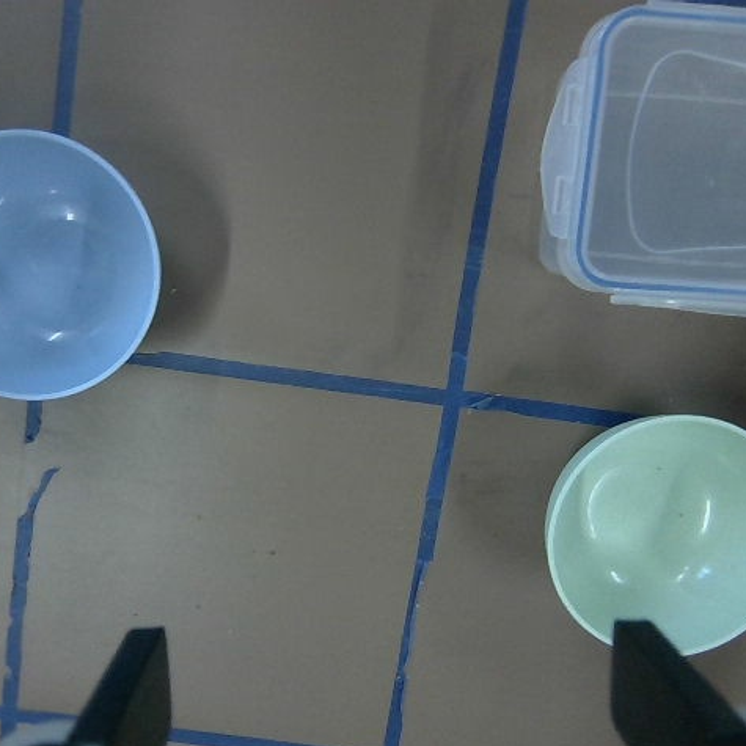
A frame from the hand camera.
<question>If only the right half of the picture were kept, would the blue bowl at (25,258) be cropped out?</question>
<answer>yes</answer>
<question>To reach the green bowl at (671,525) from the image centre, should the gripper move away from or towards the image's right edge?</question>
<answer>towards</answer>
